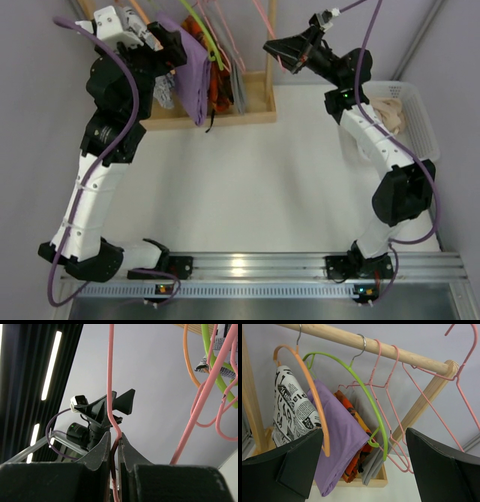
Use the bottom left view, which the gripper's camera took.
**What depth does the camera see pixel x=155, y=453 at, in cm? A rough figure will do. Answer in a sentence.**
In camera coordinates, pixel x=155, y=453 has a depth of 86 centimetres.

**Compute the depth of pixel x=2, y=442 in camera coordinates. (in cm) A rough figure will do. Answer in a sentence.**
Along the camera's viewing axis, pixel x=2, y=442 is 227 centimetres out.

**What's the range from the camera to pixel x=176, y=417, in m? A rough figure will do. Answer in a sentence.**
The depth of pixel x=176, y=417 is 0.75 metres.

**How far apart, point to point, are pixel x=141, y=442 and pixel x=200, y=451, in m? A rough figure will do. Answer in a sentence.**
The direct distance between pixel x=141, y=442 and pixel x=200, y=451 works out to 0.32 metres.

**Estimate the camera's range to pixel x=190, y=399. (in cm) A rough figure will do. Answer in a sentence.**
The z-distance from the camera to pixel x=190, y=399 is 70 centimetres.

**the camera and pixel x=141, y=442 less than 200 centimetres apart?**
Yes

